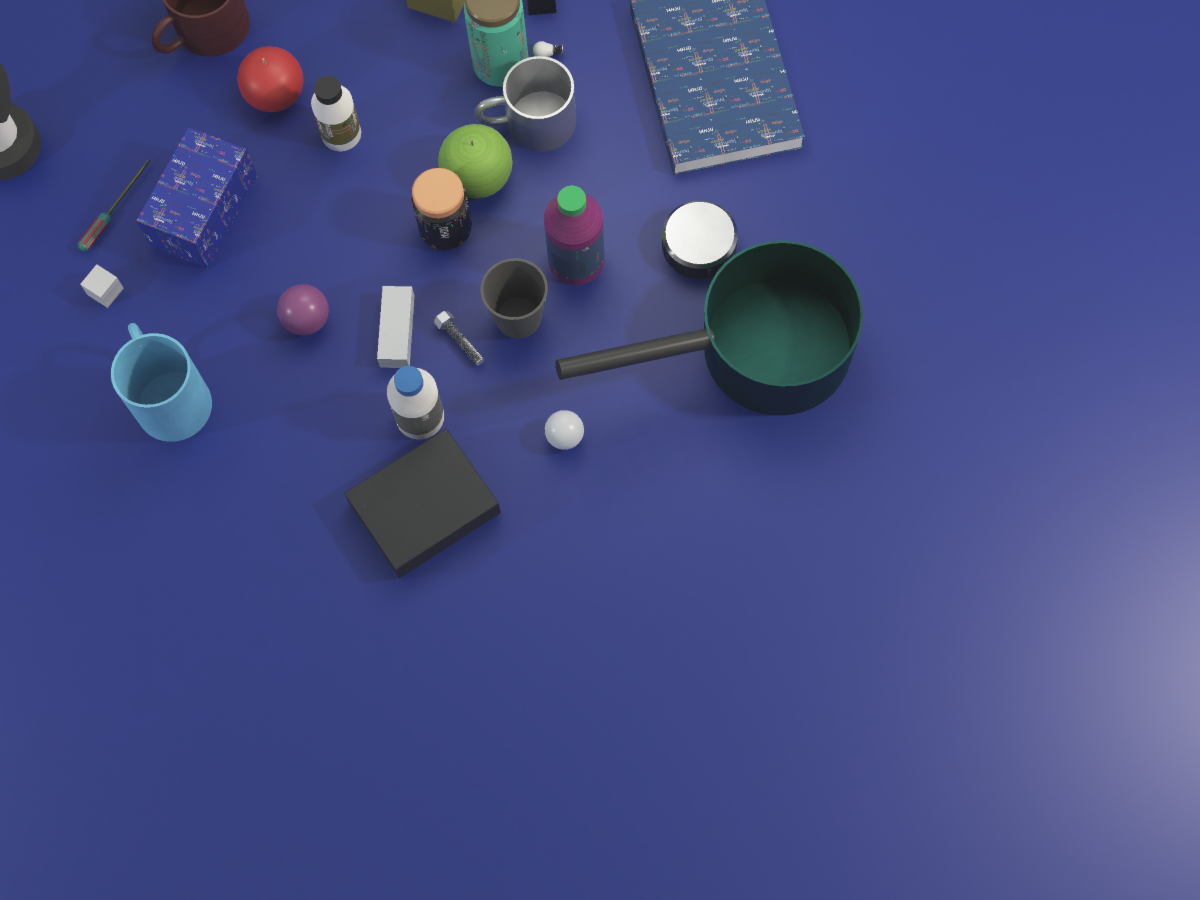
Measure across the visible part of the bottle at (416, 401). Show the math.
Actual size ~ 5.1 cm
Edge pixels: (392, 409), (438, 395)
Apparent size = sqrt((438 - 392)**2 + (409 - 395)**2) = 48 px
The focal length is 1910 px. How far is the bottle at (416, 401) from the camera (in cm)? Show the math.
Depth = focal length * actual size / apparent size = 1910 * 5.1 / 48 = 202.9 cm
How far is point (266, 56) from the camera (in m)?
2.189
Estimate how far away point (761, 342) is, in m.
2.127
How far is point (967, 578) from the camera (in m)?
2.035
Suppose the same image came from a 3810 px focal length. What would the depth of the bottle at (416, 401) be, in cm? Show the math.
Depth = focal length * actual size / apparent size = 3810 * 5.1 / 48 = 404.8 cm
